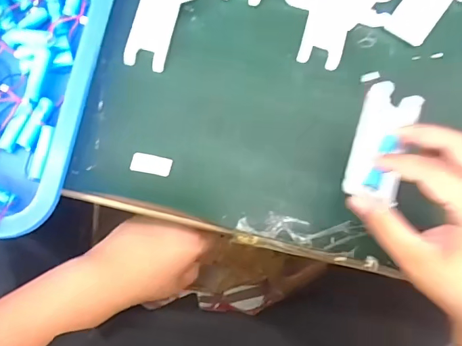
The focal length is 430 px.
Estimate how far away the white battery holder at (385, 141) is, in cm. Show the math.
Endpoints: (388, 80), (357, 194)
Physical span ≈ 9.8 cm
Apparent span = √((388 - 357)² + (194 - 80)²) = 118 px
Depth = focal length · physical span / apparent span = 430 · 9.8 / 118 = 35.7 cm
